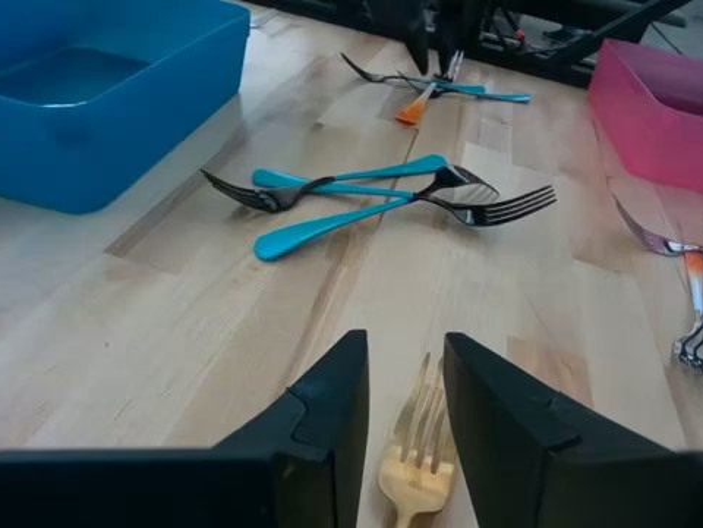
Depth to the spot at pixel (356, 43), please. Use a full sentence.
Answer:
Looking through the camera, the spot at pixel (356, 43) is about 621 millimetres away.
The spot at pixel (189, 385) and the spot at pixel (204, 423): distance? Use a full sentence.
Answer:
The distance from the spot at pixel (189, 385) to the spot at pixel (204, 423) is 20 millimetres.
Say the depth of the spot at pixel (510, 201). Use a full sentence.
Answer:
The camera sees the spot at pixel (510, 201) at a depth of 342 millimetres.
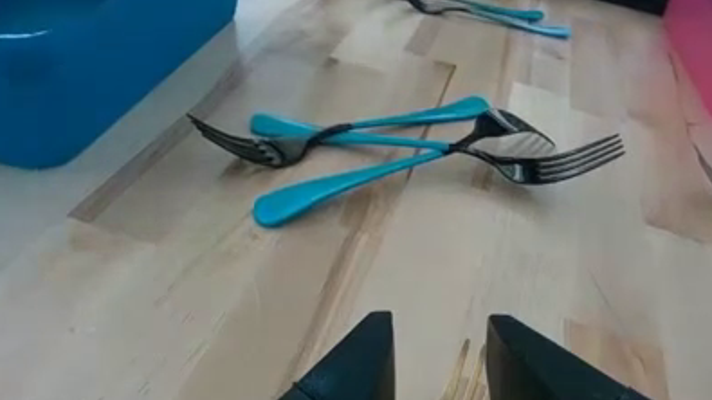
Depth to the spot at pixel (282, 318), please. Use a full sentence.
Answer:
Looking through the camera, the spot at pixel (282, 318) is about 230 millimetres away.
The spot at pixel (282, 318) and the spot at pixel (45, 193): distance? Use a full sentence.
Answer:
The distance from the spot at pixel (282, 318) to the spot at pixel (45, 193) is 127 millimetres.
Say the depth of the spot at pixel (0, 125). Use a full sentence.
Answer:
The camera sees the spot at pixel (0, 125) at a depth of 261 millimetres.
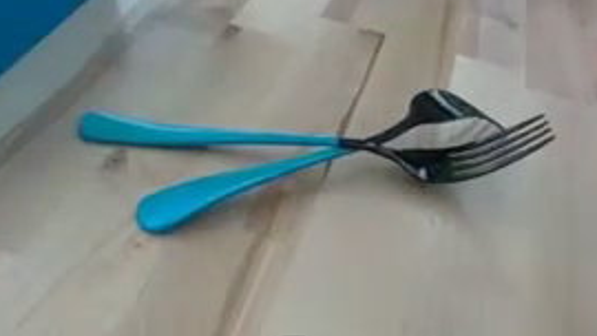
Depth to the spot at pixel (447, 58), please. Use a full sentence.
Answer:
Looking through the camera, the spot at pixel (447, 58) is about 441 millimetres away.
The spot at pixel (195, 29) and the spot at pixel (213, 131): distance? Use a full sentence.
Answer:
The distance from the spot at pixel (195, 29) to the spot at pixel (213, 131) is 117 millimetres.
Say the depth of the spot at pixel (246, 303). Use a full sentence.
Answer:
The camera sees the spot at pixel (246, 303) at a depth of 245 millimetres.
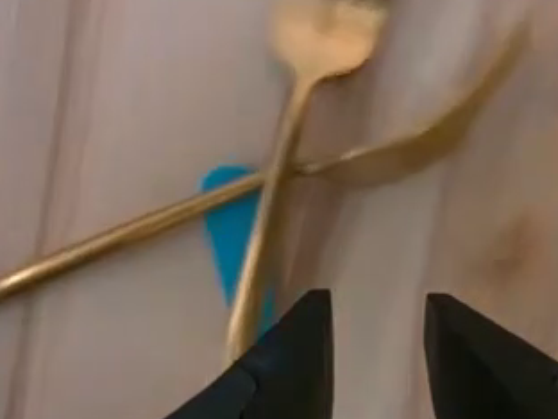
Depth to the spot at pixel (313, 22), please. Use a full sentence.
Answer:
Looking through the camera, the spot at pixel (313, 22) is about 138 millimetres away.
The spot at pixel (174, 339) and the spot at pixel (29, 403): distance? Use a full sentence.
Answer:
The distance from the spot at pixel (174, 339) to the spot at pixel (29, 403) is 45 millimetres.
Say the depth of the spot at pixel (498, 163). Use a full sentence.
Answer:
The camera sees the spot at pixel (498, 163) at a depth of 145 millimetres.
